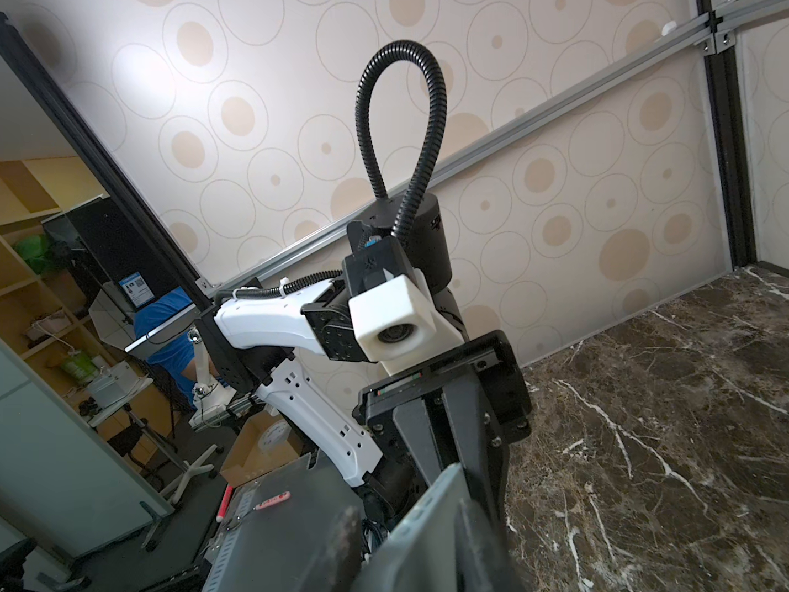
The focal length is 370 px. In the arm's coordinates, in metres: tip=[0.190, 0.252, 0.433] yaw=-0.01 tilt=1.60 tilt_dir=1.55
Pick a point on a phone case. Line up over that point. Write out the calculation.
Phone case: at (418, 556)
Going straight down, the gripper lands: below the picture
Error right in the picture ≈ 0.009 m
Error up in the picture ≈ -0.019 m (measured parallel to the ground, though from here the point appears above the landing spot)
Picture right, in the arm's axes = (cos(yaw), sin(yaw)) = (cos(-0.01), sin(-0.01)) = (1.000, -0.010)
Picture up, in the arm's axes = (-sin(yaw), cos(yaw)) = (0.010, 1.000)
Move = error right * picture right + error up * picture up = 0.009 * (1.000, -0.010) + (-0.019) * (0.010, 1.000) = (0.009, -0.019) m
Goal = tip + move = (0.190, 0.252) + (0.009, -0.019) = (0.199, 0.233) m
Distance to move = sqrt(0.009^2 + (-0.019)^2) = 0.021 m
Lined up to begin with (within 0.02 m)? 0.021 >= 0.02, so no
